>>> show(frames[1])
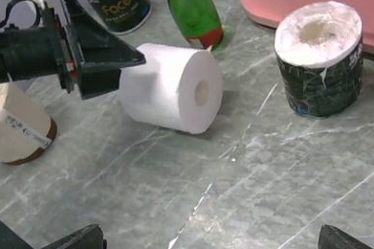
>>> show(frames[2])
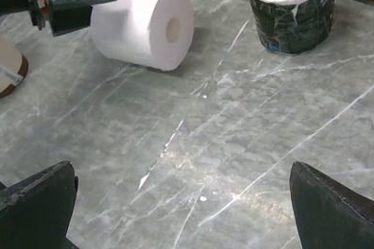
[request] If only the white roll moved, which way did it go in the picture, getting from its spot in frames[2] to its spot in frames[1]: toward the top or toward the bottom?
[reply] toward the bottom
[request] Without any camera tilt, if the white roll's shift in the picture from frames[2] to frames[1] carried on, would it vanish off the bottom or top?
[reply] bottom
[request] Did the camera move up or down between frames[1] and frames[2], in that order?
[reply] down
